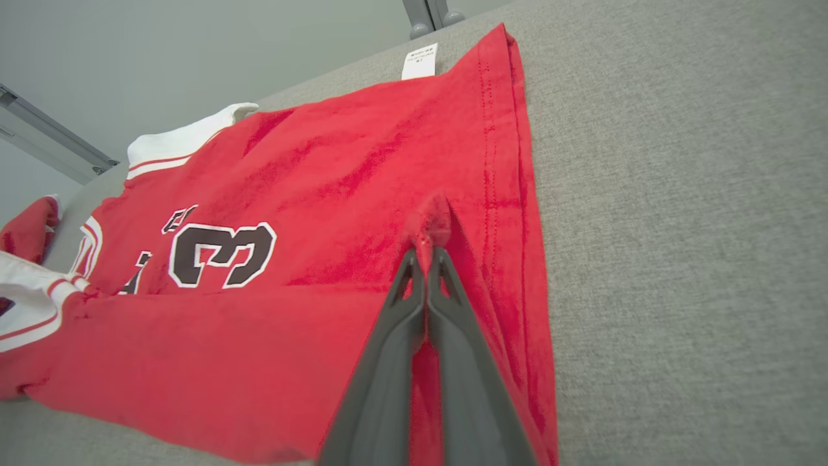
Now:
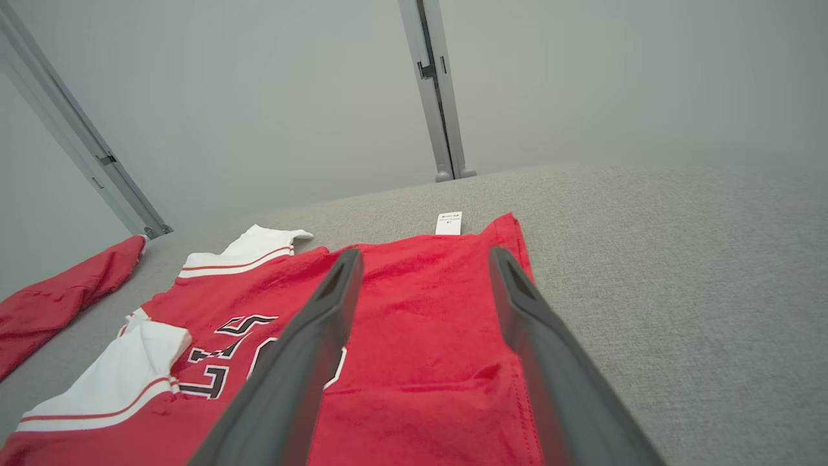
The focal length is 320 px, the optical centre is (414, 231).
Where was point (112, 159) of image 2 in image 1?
[12, 96]
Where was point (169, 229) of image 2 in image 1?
[116, 163]
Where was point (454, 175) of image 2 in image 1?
[434, 25]
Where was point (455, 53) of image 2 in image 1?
out of view
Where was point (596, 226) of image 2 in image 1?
[694, 89]
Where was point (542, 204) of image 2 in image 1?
[581, 56]
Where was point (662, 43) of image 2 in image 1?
out of view
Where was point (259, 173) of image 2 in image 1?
[184, 74]
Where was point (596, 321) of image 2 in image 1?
[726, 314]
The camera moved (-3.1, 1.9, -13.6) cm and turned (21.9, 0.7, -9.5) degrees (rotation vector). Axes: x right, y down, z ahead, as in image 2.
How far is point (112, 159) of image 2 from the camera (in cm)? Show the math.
Same point in image 1: (12, 96)
Lens distortion: too large to triangulate
Depth ≈ 95.7 cm
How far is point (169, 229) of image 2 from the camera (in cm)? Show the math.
Same point in image 1: (116, 163)
Lens distortion: too large to triangulate
Depth ≈ 108.0 cm
